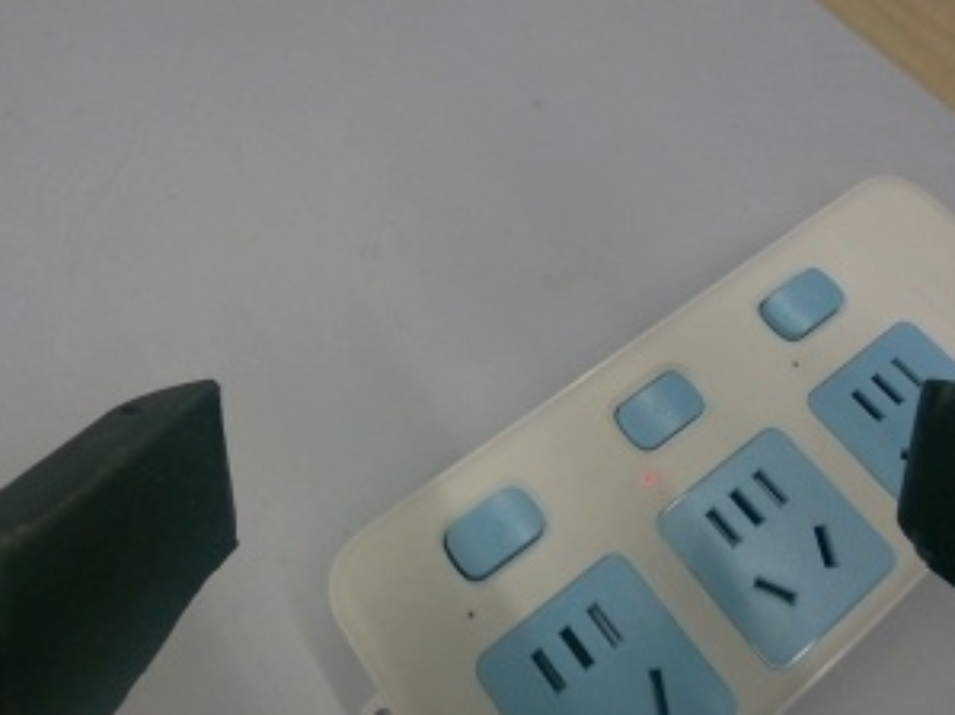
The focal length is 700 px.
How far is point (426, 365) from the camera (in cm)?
17.7
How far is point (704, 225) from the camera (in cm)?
19.7
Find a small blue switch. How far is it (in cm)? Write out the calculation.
Position in the image: (803, 304)
Endpoints: (785, 282), (816, 323)
Apparent span = √((816 − 785)² + (323 − 282)²) = 51 px
Physical span ≈ 1.1 cm
Depth = focal length × physical span ÷ apparent span = 700 × 1.1 ÷ 51 = 15.1 cm
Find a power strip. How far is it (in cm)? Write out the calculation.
Position in the image: (630, 576)
Endpoints: (609, 358), (825, 670)
Apparent span = √((825 − 609)² + (670 − 358)²) = 379 px
Physical span ≈ 7.0 cm
Depth = focal length × physical span ÷ apparent span = 700 × 7.0 ÷ 379 = 12.9 cm
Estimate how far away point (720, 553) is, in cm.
12.9
